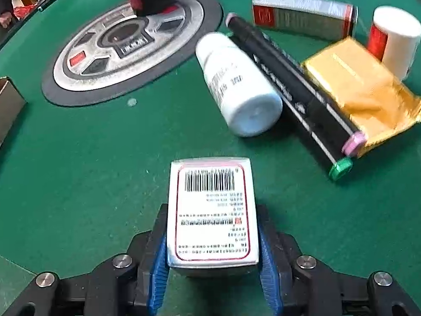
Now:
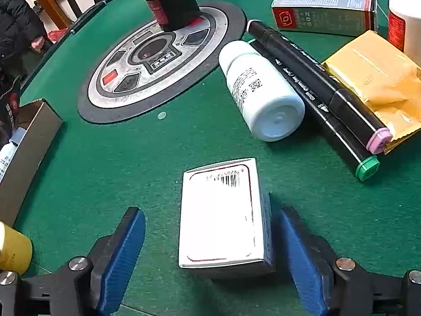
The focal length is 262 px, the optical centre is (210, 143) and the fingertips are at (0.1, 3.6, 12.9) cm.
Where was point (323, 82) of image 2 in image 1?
[302, 84]
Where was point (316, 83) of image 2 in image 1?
[295, 84]
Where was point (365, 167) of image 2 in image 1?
[339, 168]
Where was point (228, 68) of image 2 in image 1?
[206, 60]
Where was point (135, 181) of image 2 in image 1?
[103, 169]
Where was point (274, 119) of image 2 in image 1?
[251, 114]
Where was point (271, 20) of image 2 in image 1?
[249, 17]
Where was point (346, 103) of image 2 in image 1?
[325, 107]
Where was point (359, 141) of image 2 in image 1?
[333, 143]
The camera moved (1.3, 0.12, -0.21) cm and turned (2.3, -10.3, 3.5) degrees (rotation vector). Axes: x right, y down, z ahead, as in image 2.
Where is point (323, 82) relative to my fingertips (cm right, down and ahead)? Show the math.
In image 1: (302, 84)
Lens distortion: too large to triangulate
Depth by eye ≈ 13.4 cm
Right of the camera ≈ 6.3 cm
Down from the camera ≈ -3.4 cm
Offset = (right, down, depth) − fingertips = (6.3, -3.4, 13.4) − (0.1, 3.6, 12.9) = (6.2, -7.0, 0.5) cm
Between the fingers? no
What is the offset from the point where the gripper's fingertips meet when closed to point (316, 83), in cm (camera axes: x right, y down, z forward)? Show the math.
In image 1: (295, 84)
Lens distortion: too large to triangulate
Depth by eye ≈ 13.8 cm
Right of the camera ≈ 6.0 cm
Down from the camera ≈ -3.4 cm
Offset = (right, down, depth) − fingertips = (6.0, -3.4, 13.8) − (0.1, 3.6, 12.9) = (5.9, -7.0, 0.9) cm
Between the fingers? no
